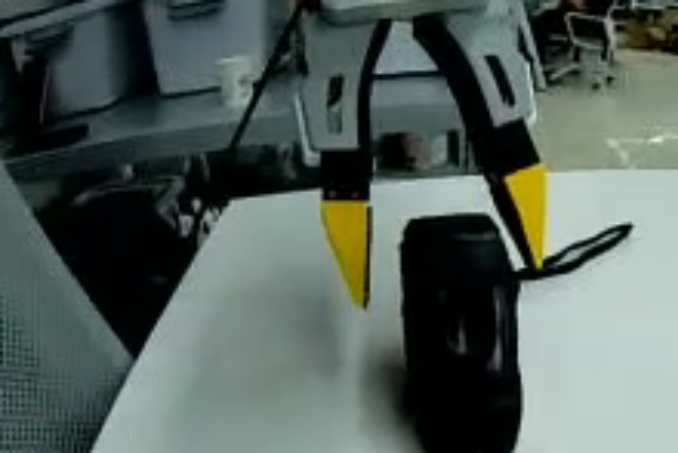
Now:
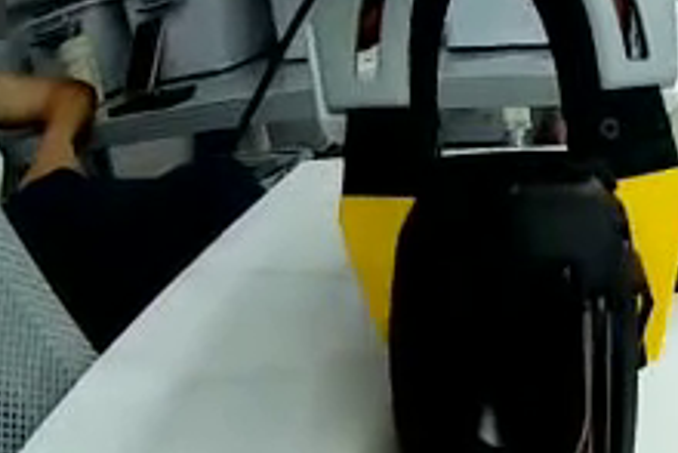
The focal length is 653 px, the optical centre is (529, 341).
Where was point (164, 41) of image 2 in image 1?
[50, 80]
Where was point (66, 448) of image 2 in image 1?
[143, 412]
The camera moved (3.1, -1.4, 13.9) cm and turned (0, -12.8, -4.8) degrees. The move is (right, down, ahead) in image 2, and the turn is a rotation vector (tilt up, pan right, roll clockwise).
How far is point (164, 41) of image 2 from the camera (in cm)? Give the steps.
In image 1: (50, 80)
Lens distortion: too large to triangulate
Depth ≈ 104.4 cm
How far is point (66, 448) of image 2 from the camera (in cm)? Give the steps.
In image 1: (143, 412)
Lens distortion: too large to triangulate
Depth ≈ 18.0 cm
